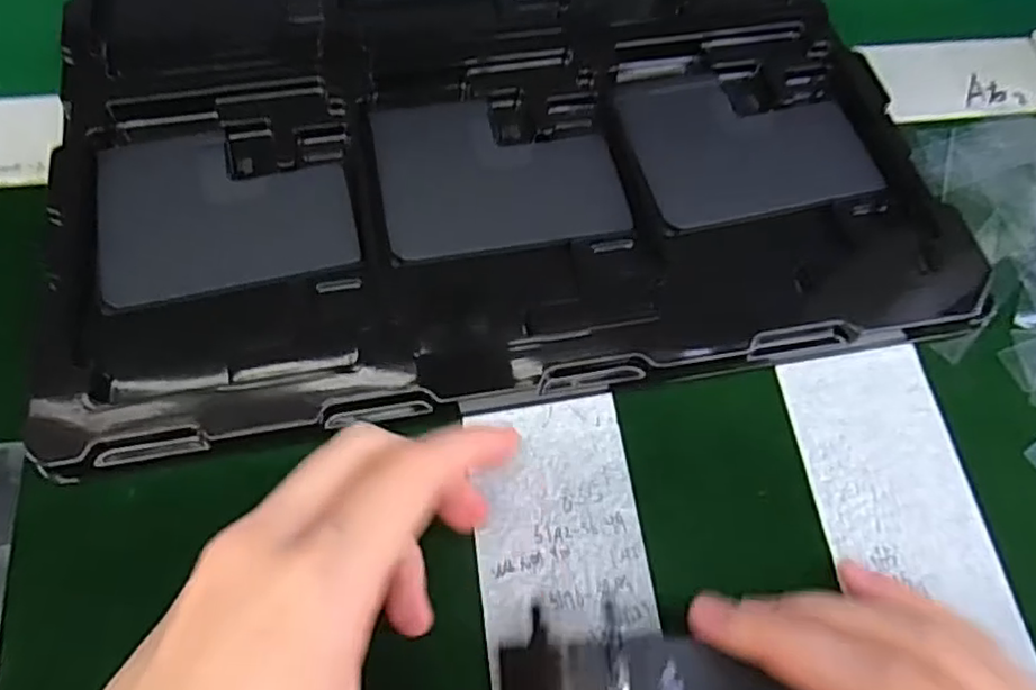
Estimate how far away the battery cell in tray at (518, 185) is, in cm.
27.3
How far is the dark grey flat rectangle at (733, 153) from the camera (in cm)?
28.0
